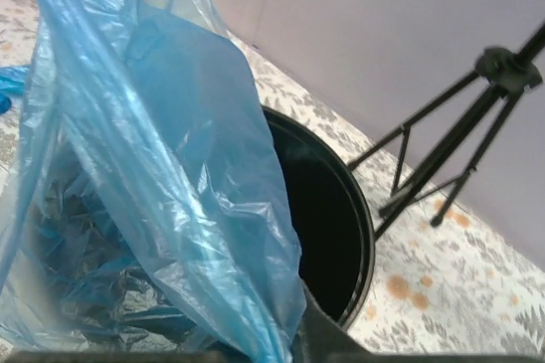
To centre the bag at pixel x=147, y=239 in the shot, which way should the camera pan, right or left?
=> Left
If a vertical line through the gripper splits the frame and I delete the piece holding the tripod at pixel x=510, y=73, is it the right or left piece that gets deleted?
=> Right
